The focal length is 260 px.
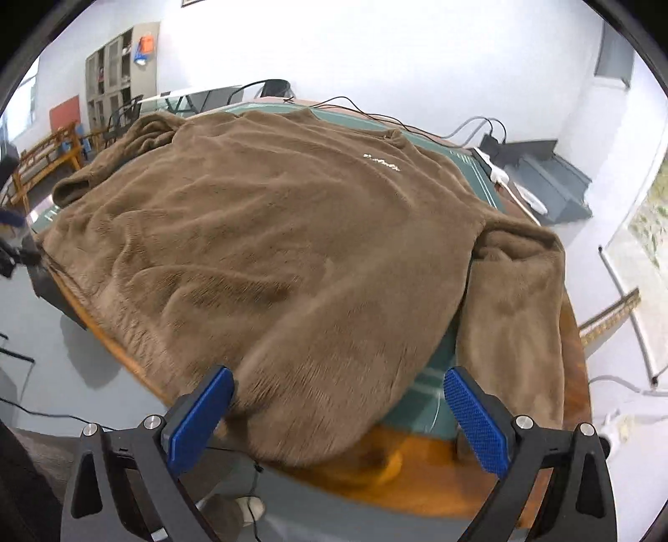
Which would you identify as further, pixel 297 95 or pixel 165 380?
pixel 297 95

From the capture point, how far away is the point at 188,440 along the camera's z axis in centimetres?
6.6

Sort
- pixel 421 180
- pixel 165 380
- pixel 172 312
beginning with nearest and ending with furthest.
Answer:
pixel 165 380 → pixel 172 312 → pixel 421 180

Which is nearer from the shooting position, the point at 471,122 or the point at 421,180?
the point at 421,180

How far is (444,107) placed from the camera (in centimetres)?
155.9

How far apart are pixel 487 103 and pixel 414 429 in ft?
7.72

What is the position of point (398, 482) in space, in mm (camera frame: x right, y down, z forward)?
(38, 118, 128)

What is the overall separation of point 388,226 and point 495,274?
118 millimetres

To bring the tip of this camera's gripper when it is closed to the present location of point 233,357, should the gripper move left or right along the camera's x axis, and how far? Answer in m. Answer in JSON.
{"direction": "left", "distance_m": 0.062}

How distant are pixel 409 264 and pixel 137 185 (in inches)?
12.88

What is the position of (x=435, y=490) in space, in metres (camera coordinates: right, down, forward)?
(0.065, 0.129, 0.126)

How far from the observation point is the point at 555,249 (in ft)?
0.83

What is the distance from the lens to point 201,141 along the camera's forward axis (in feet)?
1.04

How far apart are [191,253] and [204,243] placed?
1.5cm

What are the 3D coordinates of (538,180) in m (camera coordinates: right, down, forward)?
(1.436, -0.822, 1.300)

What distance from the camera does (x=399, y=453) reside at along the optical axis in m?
0.14

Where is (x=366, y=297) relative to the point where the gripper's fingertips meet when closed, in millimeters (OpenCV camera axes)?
(19, -35, 47)

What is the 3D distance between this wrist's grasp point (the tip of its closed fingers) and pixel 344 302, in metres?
0.05

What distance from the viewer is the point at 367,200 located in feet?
0.86

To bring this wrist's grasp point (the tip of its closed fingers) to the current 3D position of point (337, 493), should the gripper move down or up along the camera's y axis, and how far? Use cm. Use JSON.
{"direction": "down", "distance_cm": 8.1}

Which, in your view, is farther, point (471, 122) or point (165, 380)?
point (471, 122)

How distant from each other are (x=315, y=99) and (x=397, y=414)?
249.2 centimetres

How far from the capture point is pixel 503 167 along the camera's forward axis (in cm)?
57.6

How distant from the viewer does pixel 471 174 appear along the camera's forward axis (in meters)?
0.49

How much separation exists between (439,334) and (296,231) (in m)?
0.14

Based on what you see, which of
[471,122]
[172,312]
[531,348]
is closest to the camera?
[172,312]

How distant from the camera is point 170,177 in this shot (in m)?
0.24
